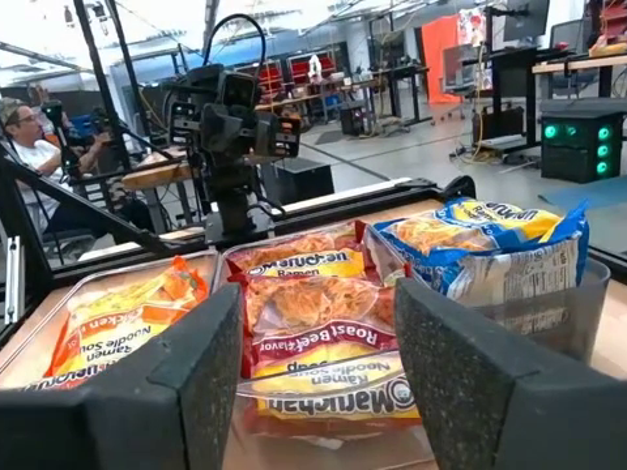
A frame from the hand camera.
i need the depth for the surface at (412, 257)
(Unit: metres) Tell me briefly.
About 0.377 m from the camera.
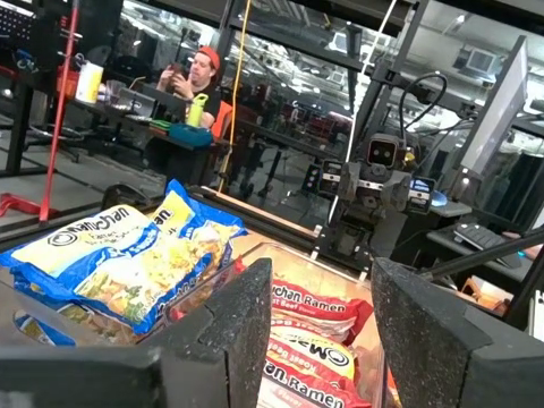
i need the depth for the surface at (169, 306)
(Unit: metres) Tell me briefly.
About 0.284 m from the camera.
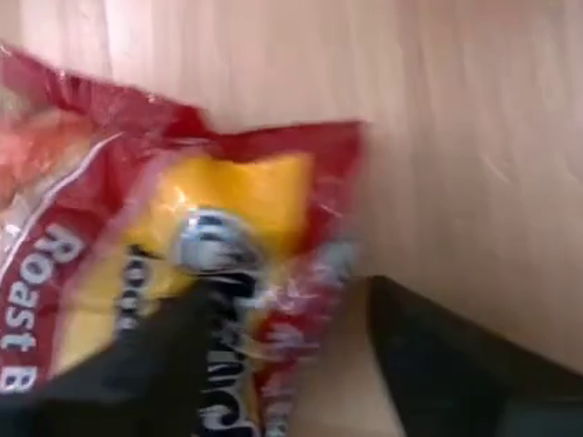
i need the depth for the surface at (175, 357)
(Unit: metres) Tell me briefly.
About 0.068 m from the camera.
